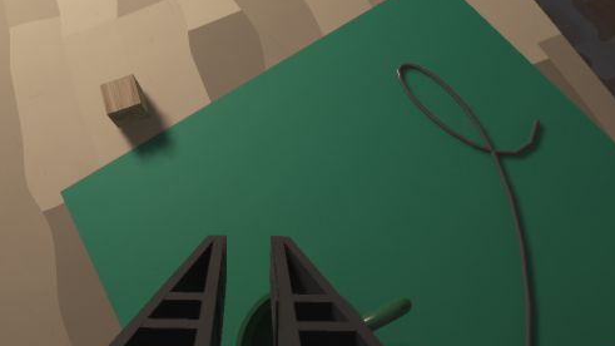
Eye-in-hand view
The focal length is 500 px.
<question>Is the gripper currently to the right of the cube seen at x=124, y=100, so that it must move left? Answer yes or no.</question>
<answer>Yes.</answer>
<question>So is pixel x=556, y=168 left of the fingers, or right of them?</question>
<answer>Right.</answer>
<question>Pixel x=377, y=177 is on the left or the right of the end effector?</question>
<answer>Right.</answer>
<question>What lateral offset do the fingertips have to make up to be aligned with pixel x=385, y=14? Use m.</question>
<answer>Right by 0.127m.</answer>
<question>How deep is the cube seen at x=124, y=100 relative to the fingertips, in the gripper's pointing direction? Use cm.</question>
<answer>About 30.3cm.</answer>
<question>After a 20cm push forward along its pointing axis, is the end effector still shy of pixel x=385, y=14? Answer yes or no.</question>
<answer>Yes.</answer>
